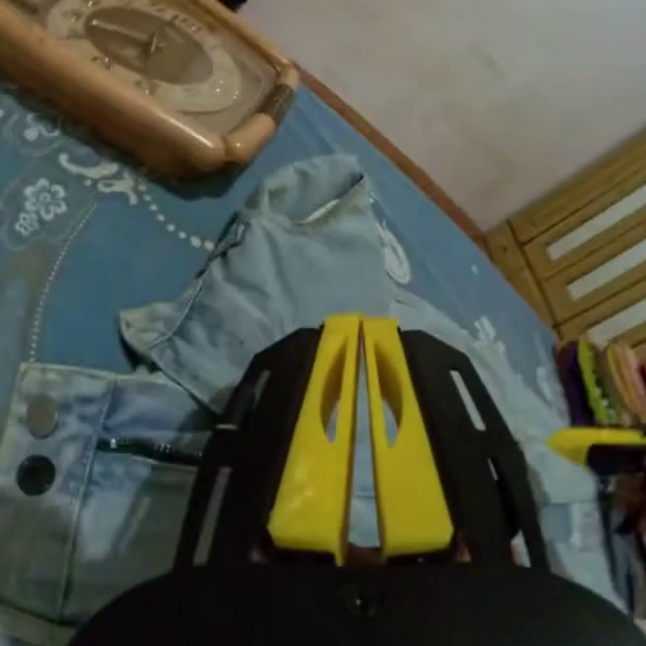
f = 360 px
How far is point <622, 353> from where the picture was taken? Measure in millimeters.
I'd say 950 millimeters.

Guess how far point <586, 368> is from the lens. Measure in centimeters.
Maybe 103.1 centimeters.

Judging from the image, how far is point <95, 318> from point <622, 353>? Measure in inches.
54.2 inches or so.

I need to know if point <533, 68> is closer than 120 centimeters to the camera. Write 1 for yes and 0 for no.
0

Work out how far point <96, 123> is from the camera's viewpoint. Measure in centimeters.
The camera is 29.6 centimeters from point <96, 123>.

